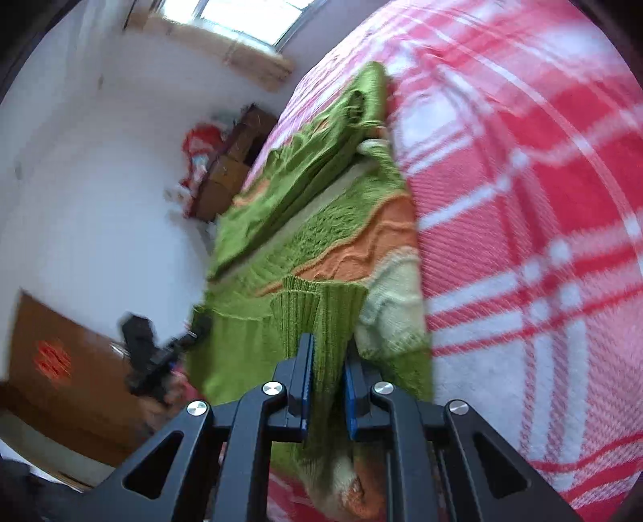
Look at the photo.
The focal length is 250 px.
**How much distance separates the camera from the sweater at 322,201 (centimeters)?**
21.0 centimeters

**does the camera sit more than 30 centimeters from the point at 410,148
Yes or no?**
no

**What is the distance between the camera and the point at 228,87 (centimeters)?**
175.7 centimeters

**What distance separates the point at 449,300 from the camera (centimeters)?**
8.5 centimeters

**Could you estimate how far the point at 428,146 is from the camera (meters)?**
0.122 meters

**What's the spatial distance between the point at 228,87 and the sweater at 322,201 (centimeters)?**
253.7 centimeters

